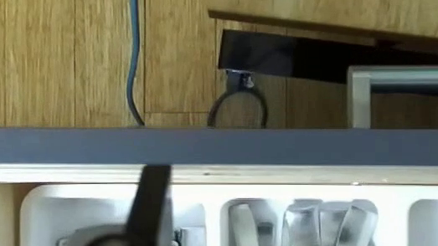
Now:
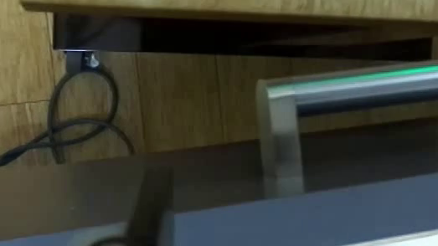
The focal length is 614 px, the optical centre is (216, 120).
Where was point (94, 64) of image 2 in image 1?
[249, 85]
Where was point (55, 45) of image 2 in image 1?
[220, 66]
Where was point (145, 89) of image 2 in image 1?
[290, 112]
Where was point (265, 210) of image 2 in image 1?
[332, 129]
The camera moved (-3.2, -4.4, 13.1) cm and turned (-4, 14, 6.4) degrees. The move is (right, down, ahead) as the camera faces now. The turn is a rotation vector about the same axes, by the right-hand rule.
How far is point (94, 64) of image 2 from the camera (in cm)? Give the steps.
Same point in image 1: (249, 85)
Lens distortion: small
With the camera's turn undone = (249, 85) rotated by (4, -14, -6.4) degrees = (91, 46)
Shift in y = 46 - 64 = -18 px
Pixels from centre = 46 - 120 = -74 px
Depth = (focal length × move down - pixels from centre × move ahead) / shift = (614 × (-4.4) - (-74) × 13.1) / (-18) = (-2701.6 - (-969.4)) / (-18) = -1732.2 / (-18) = 96.2 cm
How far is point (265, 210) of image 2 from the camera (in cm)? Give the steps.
Same point in image 1: (332, 129)
Lens distortion: small
With the camera's turn undone = (332, 129) rotated by (4, -14, -6.4) degrees = (179, 82)
Shift in y = 82 - 210 = -128 px
Pixels from centre = 82 - 120 = -38 px
Depth = (focal length × move down - pixels from centre × move ahead) / shift = (614 × (-4.4) - (-38) × 13.1) / (-128) = (-2701.6 - (-497.8)) / (-128) = -2203.8 / (-128) = 17.2 cm
